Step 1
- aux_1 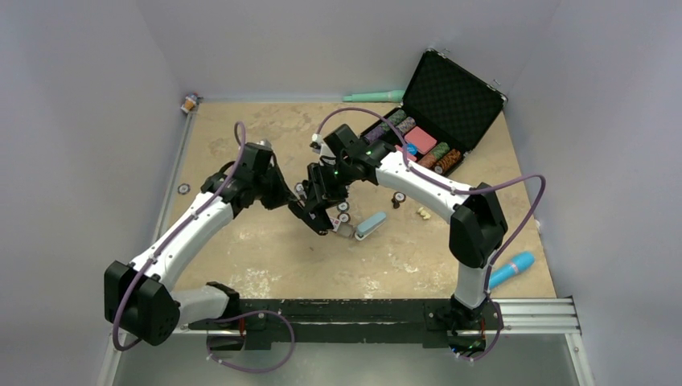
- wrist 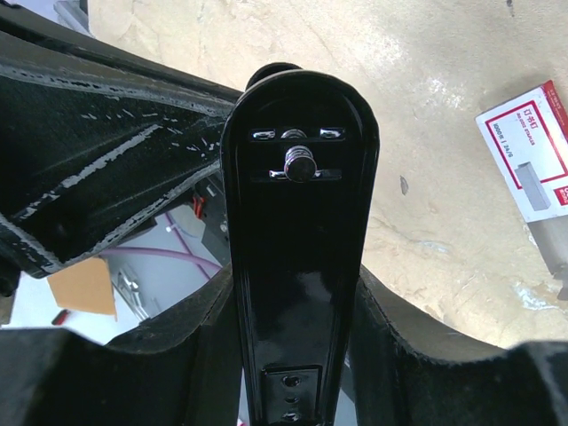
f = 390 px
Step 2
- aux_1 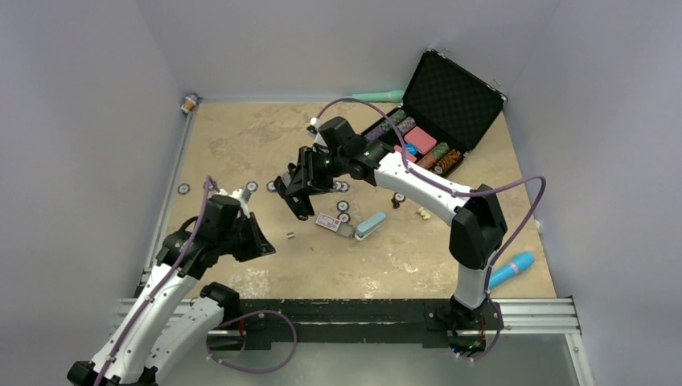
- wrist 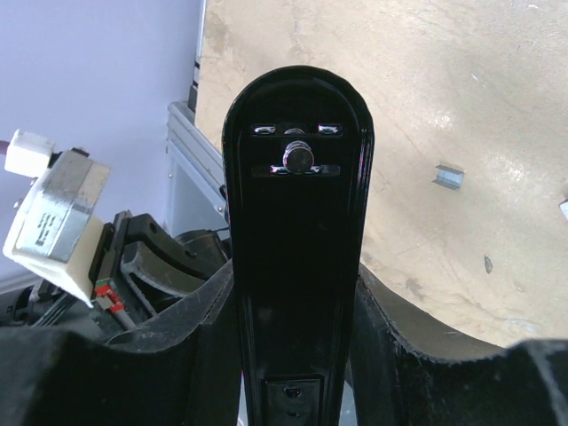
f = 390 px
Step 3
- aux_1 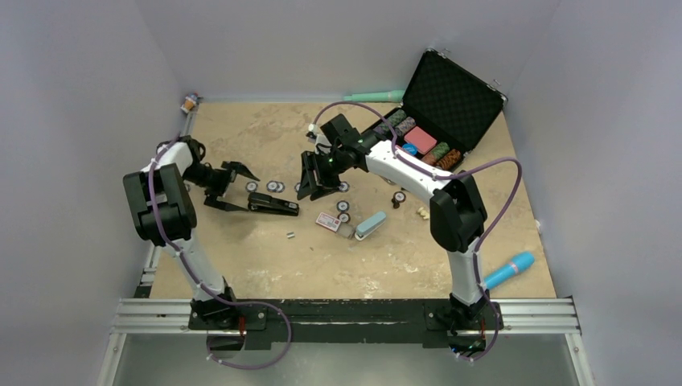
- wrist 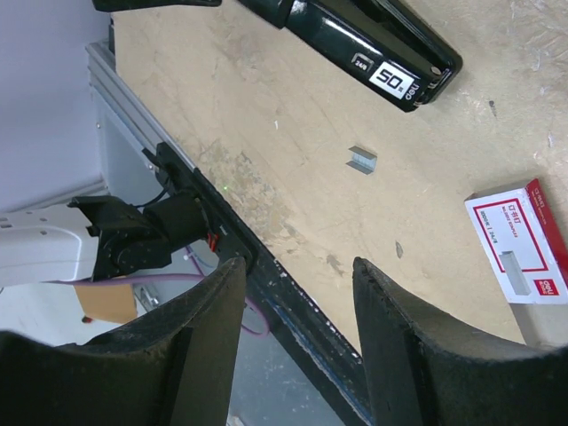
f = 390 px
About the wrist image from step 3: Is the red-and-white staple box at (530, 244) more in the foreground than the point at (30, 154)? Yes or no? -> Yes
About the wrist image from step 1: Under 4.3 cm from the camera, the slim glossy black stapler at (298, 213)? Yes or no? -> No
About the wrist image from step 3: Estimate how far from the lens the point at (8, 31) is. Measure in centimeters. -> Maybe 48.0 cm.
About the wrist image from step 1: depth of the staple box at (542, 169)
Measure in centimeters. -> It's about 19.5 cm away.
